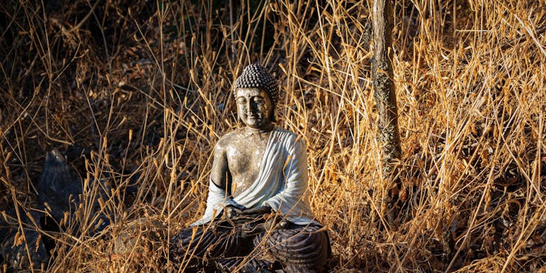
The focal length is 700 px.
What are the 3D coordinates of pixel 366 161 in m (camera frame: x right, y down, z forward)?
(0.59, 0.16, 4.41)

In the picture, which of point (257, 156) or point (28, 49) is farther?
point (28, 49)

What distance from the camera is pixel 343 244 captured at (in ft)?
13.0

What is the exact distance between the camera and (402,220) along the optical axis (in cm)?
443

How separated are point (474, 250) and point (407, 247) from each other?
0.50 metres

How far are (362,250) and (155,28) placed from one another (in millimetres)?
4126

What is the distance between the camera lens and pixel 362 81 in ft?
18.6

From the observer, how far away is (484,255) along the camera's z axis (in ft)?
12.8

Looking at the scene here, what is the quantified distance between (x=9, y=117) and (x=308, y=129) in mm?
2476

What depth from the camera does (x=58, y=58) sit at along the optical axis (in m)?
7.34

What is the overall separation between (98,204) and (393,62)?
229cm

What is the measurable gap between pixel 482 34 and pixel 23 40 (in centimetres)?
462

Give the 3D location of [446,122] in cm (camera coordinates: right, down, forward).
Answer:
(99, -8, 397)

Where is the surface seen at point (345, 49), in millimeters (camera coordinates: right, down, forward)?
(426, -507, 4074)

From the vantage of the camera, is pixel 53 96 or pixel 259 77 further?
pixel 53 96

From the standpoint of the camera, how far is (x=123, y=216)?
3.29 meters

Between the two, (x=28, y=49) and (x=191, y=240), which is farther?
(x=28, y=49)

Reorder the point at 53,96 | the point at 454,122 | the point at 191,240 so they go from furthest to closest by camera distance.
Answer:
the point at 53,96, the point at 454,122, the point at 191,240

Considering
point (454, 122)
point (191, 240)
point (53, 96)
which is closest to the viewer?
point (191, 240)

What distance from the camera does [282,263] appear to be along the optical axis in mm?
3344

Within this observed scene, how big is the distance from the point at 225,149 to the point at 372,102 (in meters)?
1.30

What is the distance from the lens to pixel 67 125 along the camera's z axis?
219 inches

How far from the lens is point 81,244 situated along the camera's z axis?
10.8ft
